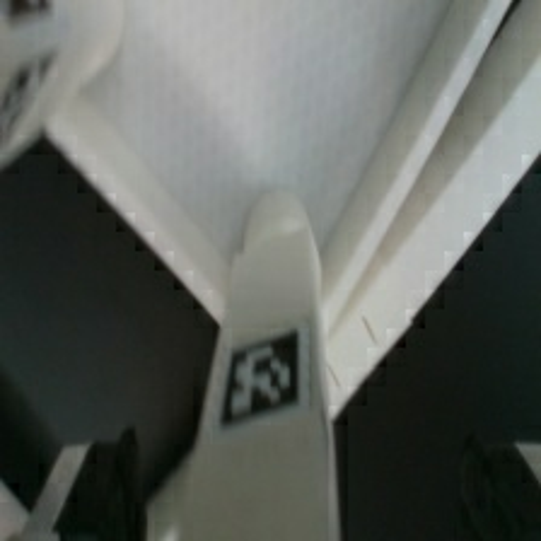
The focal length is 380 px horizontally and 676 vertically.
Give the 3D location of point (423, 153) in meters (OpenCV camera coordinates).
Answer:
(0.060, -0.025, 0.153)

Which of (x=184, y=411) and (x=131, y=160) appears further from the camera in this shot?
(x=184, y=411)

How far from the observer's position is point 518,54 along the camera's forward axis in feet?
0.47

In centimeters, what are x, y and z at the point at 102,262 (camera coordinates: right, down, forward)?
(-7.7, -0.1, 17.2)

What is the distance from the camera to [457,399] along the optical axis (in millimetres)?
211

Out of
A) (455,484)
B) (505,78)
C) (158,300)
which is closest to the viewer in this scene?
(505,78)

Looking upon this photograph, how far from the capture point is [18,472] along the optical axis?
191mm

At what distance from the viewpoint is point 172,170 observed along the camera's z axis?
16.4cm

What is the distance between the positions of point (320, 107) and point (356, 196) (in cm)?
2.9

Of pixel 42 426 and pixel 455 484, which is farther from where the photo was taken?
pixel 455 484

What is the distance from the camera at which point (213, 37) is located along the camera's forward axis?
15.4 centimetres

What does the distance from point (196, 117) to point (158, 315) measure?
57 millimetres

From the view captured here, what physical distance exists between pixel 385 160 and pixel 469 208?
3.5cm

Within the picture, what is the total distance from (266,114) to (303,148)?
18 millimetres

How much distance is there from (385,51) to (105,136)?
11.7cm

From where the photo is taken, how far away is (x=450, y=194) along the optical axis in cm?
15.2

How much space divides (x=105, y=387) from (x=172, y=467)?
0.04m

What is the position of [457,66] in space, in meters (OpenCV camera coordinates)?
(0.070, -0.043, 0.147)

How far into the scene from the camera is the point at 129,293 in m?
0.18

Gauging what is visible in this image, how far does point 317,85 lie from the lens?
0.533 feet

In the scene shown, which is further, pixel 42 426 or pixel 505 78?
pixel 42 426

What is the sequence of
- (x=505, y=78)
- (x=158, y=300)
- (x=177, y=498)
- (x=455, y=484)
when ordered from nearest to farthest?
(x=505, y=78) < (x=158, y=300) < (x=177, y=498) < (x=455, y=484)

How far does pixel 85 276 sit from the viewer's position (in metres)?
0.17
